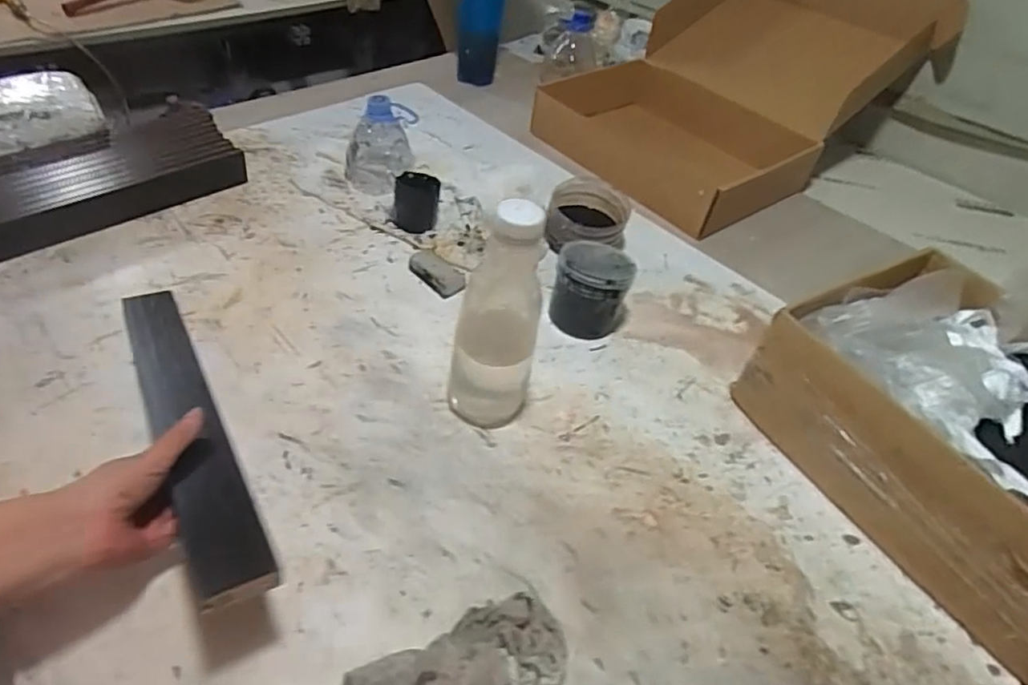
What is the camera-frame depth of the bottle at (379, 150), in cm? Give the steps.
Edge pixels: (379, 94), (379, 195)
Real span parallel to the image plane ≈ 14.2 cm
Span in pixels = 195 - 94 = 101 px
Focal length ≈ 630 px
Distance = focal length * real span / span in pixels = 630 * 14.2 / 101 = 88.6 cm
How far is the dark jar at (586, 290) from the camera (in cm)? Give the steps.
Edge pixels: (602, 243), (578, 339)
Real span parallel to the image plane ≈ 11.0 cm
Span in pixels = sqrt((602 - 578)^2 + (339 - 243)^2) = 99 px
Distance = focal length * real span / span in pixels = 630 * 11.0 / 99 = 70.0 cm
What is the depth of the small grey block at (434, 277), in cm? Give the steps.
Edge pixels: (414, 252), (460, 291)
Real span parallel to the image plane ≈ 7.3 cm
Span in pixels = sqrt((460 - 414)^2 + (291 - 252)^2) = 60 px
Distance = focal length * real span / span in pixels = 630 * 7.3 / 60 = 76.7 cm
